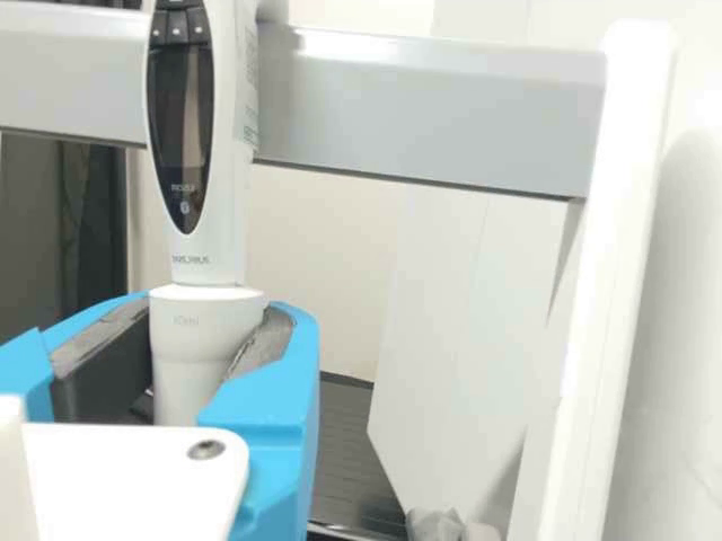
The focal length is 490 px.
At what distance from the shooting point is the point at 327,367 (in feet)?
3.407

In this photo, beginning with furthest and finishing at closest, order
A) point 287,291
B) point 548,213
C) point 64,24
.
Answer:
1. point 287,291
2. point 548,213
3. point 64,24

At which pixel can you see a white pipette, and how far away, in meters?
[199,259], 0.114 meters

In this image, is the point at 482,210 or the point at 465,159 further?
the point at 482,210

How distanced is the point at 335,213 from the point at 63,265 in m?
0.607

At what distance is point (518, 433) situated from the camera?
0.273m

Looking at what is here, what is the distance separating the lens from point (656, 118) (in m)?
0.162

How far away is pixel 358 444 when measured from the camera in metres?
0.567

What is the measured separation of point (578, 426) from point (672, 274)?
0.079 metres

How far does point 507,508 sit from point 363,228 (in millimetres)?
730

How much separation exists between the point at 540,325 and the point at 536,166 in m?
0.112

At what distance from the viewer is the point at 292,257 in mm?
1011

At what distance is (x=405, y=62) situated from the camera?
0.175 meters

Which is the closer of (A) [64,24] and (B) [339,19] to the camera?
(A) [64,24]

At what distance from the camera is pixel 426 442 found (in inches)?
15.12

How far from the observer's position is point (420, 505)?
1.270 feet

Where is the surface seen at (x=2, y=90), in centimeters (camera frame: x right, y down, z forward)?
(-14.8, -7.3, 20.2)

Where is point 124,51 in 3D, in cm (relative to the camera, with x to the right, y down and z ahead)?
(-9.3, -8.5, 19.2)
